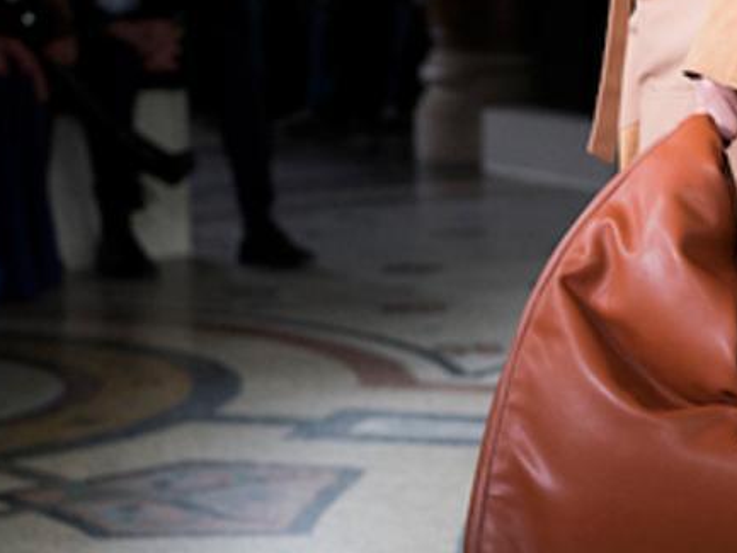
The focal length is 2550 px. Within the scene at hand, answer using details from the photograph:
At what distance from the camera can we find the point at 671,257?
5.86 feet

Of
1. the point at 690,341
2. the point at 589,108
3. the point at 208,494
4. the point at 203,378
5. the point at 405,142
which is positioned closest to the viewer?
the point at 690,341

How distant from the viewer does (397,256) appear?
7484 millimetres

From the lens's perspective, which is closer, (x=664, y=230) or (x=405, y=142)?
(x=664, y=230)

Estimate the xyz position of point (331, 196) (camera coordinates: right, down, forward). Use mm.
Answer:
(-136, -291, 9315)

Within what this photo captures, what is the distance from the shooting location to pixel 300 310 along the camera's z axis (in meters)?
6.43

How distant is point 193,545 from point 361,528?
27cm

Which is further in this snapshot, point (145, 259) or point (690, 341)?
point (145, 259)

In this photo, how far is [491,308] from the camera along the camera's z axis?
6336 mm

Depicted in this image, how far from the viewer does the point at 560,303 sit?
5.95ft

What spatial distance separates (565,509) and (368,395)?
3376 mm

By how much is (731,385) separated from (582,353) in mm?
108

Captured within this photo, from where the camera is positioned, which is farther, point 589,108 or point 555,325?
point 589,108

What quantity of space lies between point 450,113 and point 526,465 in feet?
28.9

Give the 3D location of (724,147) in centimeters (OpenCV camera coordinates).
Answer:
(27, -10, 193)

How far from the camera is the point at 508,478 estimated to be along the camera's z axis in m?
1.83

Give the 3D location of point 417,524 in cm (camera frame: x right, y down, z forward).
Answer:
(8, 39, 397)

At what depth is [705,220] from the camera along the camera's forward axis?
1.81m

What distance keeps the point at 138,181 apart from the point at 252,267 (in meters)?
0.41

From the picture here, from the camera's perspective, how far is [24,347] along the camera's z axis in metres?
5.88

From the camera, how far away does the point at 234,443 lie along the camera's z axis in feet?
15.4

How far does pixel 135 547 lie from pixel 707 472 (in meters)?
2.21

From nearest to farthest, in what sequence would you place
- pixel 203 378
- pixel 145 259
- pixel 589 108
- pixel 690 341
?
pixel 690 341 → pixel 203 378 → pixel 145 259 → pixel 589 108
